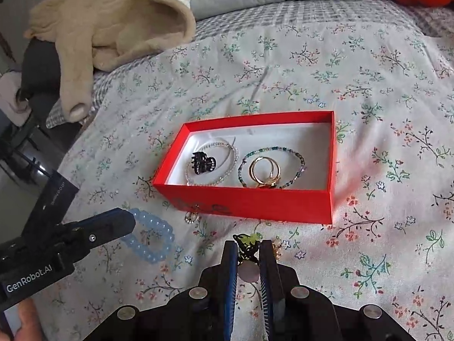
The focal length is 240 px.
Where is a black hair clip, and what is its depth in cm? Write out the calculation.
Position in the image: (202, 162)
Endpoints: (191, 164), (215, 159)
Size in pixels = √((215 − 191)² + (164 − 159)²) = 25 px
Physical size ≈ 2.5 cm
Depth = focal length × physical size ÷ size in pixels = 240 × 2.5 ÷ 25 = 24.0 cm
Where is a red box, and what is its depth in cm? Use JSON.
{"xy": [291, 204], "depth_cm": 19.0}
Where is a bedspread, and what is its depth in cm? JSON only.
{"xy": [435, 233], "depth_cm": 16.4}
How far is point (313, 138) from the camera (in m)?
0.22
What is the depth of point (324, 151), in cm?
20.3
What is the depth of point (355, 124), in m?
0.26
